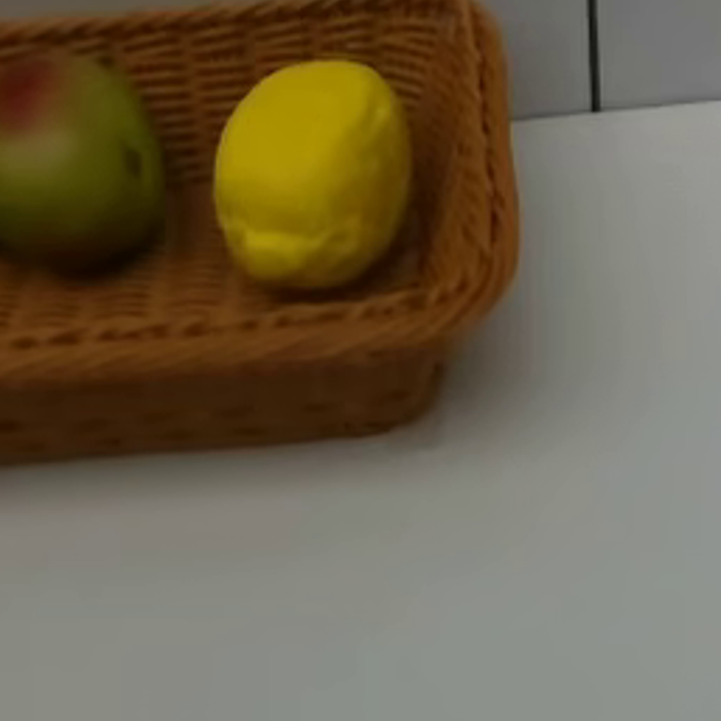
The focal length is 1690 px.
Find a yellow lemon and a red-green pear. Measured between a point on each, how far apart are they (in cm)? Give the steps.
Yellow lemon: at (315, 175), depth ≈ 54.2 cm
Red-green pear: at (40, 164), depth ≈ 55.7 cm
Offset across the image ≈ 9.1 cm
Depth offset = 55.7 − 54.2 = 1.5 cm
Total distance = √(offset across the image² + depth offset²) = √(9.1² + 1.5²) = 9.2 cm
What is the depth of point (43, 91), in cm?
56.3
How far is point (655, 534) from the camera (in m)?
0.514
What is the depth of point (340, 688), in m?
0.483
